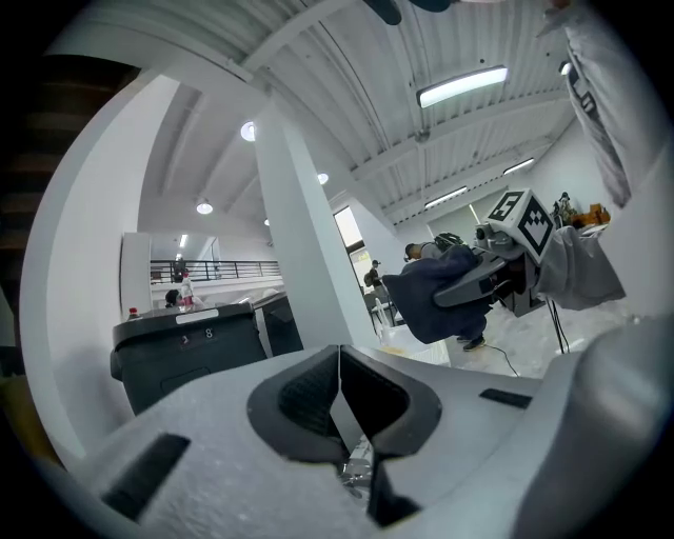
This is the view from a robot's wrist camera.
> Which is at less depth: point (373,127) or the cloth at (434,297)?
The cloth at (434,297)
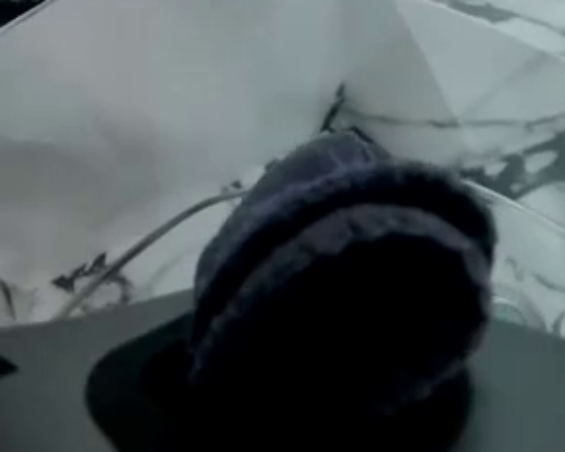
> Which is at less depth: point (480,10) or point (248,92)?
Point (480,10)
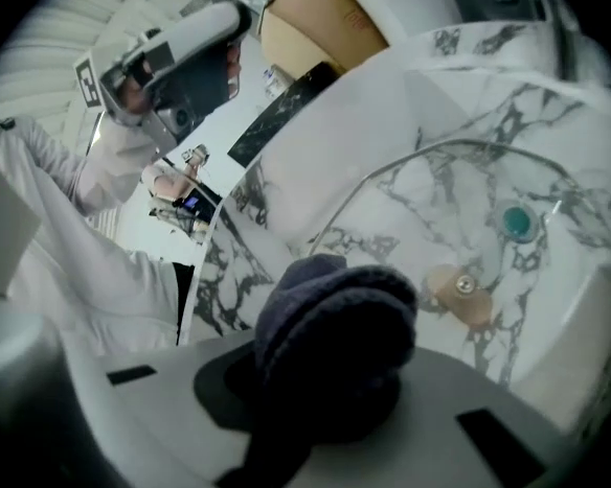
> Which is at less depth: point (412,128) or point (203,320)?
Point (203,320)
